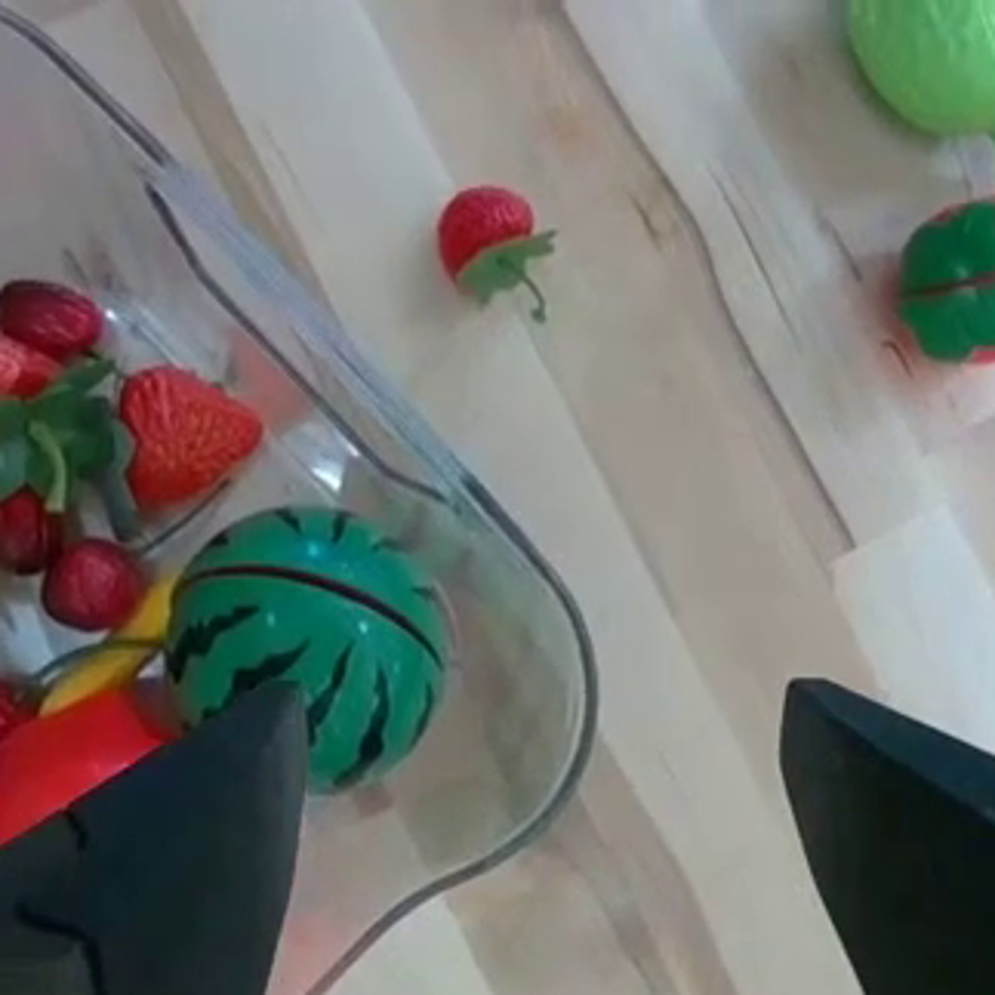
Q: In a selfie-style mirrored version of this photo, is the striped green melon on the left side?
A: No.
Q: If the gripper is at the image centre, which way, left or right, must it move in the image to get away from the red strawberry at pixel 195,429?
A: Right.
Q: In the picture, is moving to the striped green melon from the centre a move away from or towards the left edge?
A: Towards.
